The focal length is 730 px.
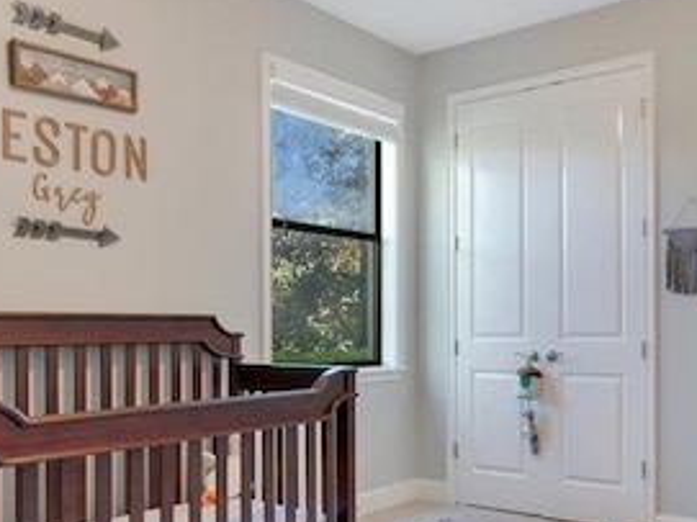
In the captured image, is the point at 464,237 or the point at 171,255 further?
the point at 464,237

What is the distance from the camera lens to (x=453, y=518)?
3740mm

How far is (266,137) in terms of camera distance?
3.68m

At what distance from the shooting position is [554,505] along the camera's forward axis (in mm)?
3636

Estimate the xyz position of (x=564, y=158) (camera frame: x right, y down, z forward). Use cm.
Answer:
(113, -54, 370)

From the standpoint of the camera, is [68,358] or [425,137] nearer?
[68,358]

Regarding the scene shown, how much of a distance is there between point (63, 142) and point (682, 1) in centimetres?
269

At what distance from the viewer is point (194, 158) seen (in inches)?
135

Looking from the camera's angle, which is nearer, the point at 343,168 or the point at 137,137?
the point at 137,137

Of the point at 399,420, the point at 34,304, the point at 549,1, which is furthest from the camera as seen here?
the point at 399,420

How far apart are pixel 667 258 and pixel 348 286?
5.83 feet

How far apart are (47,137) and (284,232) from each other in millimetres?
1172

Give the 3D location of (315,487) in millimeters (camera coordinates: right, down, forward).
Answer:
(-104, 844, 2764)

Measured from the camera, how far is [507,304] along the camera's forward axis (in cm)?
391

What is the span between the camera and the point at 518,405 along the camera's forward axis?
12.6ft

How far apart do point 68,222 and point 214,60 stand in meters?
0.97

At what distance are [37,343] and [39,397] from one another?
20cm

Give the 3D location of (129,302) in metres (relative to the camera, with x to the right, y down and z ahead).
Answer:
(-0.81, 0.18, 3.18)

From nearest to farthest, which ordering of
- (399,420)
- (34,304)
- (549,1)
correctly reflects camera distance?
(34,304), (549,1), (399,420)

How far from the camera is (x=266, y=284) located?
364 cm

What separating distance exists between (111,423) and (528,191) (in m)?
2.43

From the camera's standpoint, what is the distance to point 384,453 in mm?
4142

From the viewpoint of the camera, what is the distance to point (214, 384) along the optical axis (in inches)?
132
